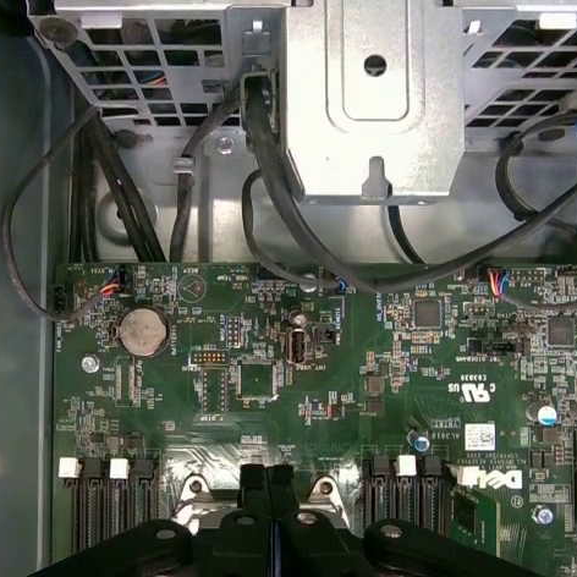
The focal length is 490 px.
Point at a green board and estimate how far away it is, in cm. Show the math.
Position in the image: (435, 360)
Edge pixels: (55, 358), (572, 434)
Size in the image = √((572 - 55)² + (434 - 358)²) = 523 px
Physical size ≈ 22.6 cm
Distance = focal length · physical size / size in the image = 490 · 22.6 / 523 = 21.2 cm
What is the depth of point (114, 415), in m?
0.21
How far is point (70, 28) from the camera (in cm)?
14.2
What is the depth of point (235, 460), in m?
0.21
